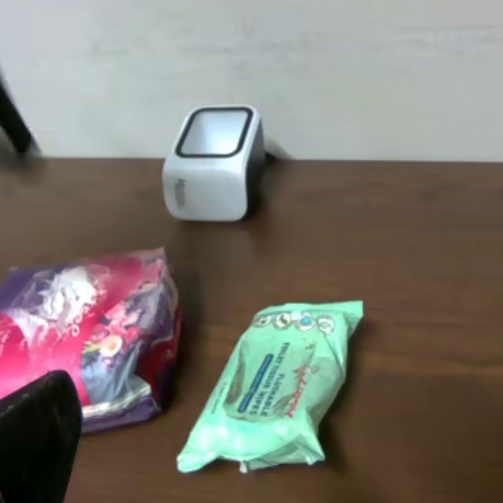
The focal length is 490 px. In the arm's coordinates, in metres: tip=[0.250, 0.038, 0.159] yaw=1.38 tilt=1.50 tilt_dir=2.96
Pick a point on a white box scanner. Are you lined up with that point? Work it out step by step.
White box scanner: at (215, 163)
Going straight down, the gripper lands: below the image
Error right in the image: about -0.108 m
Error up in the image: about 0.377 m
Image right, in the arm's axes = (cos(yaw), sin(yaw)) = (cos(1.38), sin(1.38)) = (0.190, 0.982)
Image up, in the arm's axes = (-sin(yaw), cos(yaw)) = (-0.982, 0.190)
Move = error right * image right + error up * image up = -0.108 * (0.190, 0.982) + 0.377 * (-0.982, 0.190) = (-0.391, -0.034) m
New position = tip + move = (0.250, 0.038) + (-0.391, -0.034) = (-0.141, 0.004) m
Length of the move = sqrt((-0.391)^2 + (-0.034)^2) = 0.392 m
Lined up (within 0.02 m)? 0.392 >= 0.02, so no
